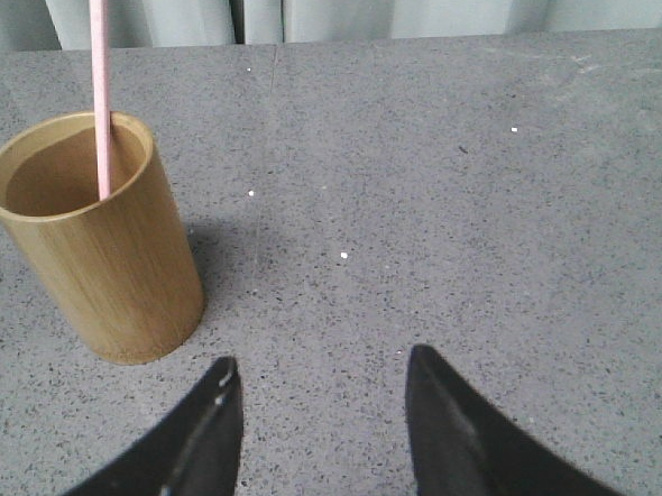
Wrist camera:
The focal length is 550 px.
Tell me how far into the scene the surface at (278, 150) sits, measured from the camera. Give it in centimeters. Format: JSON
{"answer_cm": 46.8}
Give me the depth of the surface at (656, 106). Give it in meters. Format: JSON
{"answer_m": 0.497}
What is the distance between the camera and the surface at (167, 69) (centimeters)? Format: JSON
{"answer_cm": 55.9}
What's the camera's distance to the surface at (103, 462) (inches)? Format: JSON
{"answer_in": 11.6}
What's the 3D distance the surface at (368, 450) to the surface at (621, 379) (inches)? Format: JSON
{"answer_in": 6.0}
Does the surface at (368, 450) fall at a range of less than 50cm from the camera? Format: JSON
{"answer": true}
